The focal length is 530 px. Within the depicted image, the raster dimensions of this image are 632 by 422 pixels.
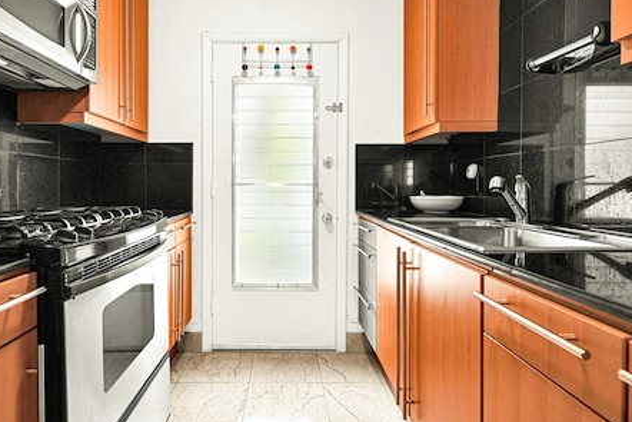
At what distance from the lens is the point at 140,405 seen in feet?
6.24

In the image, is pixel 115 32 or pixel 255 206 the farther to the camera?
pixel 255 206

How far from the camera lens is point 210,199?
345cm

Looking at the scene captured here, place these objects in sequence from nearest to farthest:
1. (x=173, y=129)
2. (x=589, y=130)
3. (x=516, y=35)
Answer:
(x=589, y=130), (x=516, y=35), (x=173, y=129)

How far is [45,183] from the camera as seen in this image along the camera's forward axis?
266 cm

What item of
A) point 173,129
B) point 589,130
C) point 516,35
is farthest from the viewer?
point 173,129

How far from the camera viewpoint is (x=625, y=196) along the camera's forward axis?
1.80m

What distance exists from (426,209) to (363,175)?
538mm

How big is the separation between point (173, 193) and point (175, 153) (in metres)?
0.26

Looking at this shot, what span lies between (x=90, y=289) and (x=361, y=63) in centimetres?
251

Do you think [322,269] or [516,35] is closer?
[516,35]

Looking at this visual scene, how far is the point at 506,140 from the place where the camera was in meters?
2.69

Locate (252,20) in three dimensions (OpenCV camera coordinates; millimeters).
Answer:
(-415, -1234, 3398)

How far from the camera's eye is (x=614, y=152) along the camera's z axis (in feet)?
6.05

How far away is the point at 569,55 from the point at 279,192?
6.71 ft

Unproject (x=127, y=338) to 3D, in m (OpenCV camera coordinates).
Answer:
(-0.64, 0.43, 1.77)

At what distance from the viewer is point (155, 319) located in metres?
2.10

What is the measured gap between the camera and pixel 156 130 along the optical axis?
3408 mm

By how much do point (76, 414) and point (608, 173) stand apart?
5.95 ft

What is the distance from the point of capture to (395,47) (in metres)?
3.48

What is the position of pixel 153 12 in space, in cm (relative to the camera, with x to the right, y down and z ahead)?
(-105, -129, 336)

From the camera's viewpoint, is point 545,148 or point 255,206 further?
point 255,206

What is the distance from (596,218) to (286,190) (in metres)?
1.94
